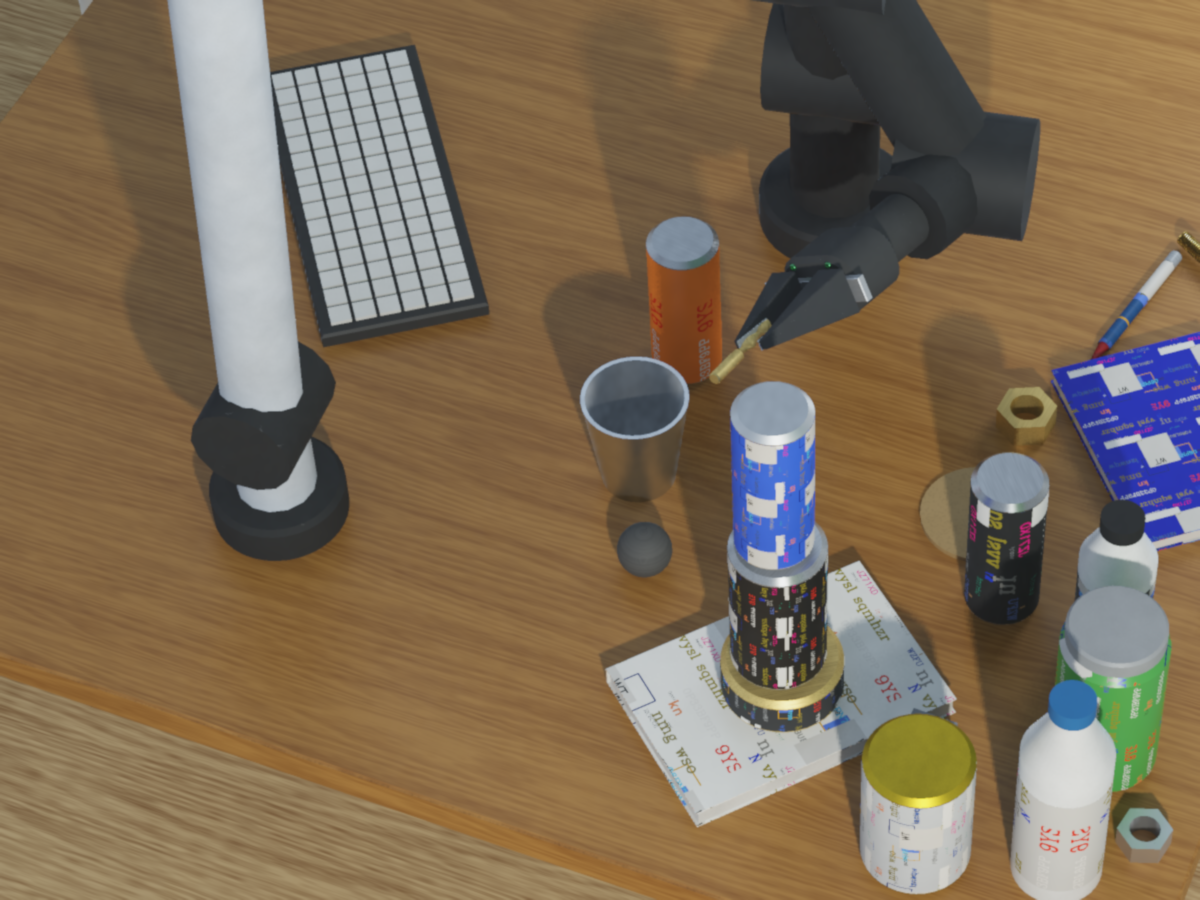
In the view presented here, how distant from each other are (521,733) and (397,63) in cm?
66.8

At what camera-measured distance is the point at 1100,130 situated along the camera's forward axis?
2709mm

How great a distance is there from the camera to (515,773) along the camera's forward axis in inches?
91.94

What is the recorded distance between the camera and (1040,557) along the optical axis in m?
2.356

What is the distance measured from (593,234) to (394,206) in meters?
0.158

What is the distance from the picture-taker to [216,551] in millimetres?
2473

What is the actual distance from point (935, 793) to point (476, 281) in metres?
0.641

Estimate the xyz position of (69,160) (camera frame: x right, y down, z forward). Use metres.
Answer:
(-0.428, -0.233, 2.741)

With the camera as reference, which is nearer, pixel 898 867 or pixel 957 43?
pixel 898 867

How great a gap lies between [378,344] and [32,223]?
314 mm

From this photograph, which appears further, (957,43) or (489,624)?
(957,43)

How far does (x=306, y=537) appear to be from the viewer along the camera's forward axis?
244.8cm

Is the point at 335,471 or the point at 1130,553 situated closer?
the point at 1130,553

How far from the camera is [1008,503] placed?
2.296 metres

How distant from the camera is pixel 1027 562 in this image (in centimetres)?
234.4

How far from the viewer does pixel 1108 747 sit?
84.83 inches

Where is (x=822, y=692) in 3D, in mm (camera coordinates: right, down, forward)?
(151, 164, 2307)

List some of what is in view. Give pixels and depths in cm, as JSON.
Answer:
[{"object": "keyboard", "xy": [373, 197], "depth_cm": 267.9}, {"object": "jar", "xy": [1120, 670], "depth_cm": 219.5}]
